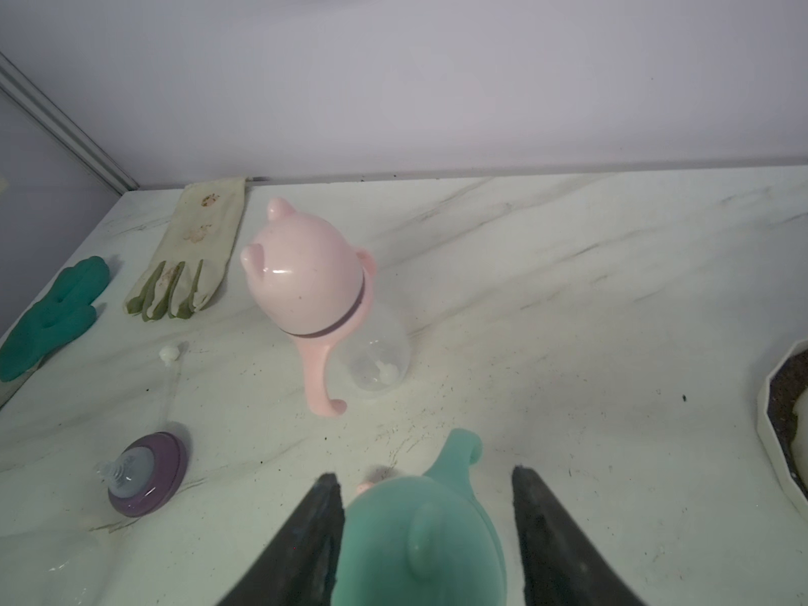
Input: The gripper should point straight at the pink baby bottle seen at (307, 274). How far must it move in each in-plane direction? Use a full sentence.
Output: In the plane normal to the approach direction, the tool must move to align with the pink baby bottle by 6.8cm to the left and 1.3cm up.
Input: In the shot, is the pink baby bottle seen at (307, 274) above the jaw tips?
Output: Yes.
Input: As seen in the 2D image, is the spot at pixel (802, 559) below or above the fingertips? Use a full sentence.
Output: In the 2D image, the spot at pixel (802, 559) is below the fingertips.
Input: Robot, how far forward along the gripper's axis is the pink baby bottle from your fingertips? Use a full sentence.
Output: Along where the gripper points, the separation between its tips and the pink baby bottle is 11.3cm.
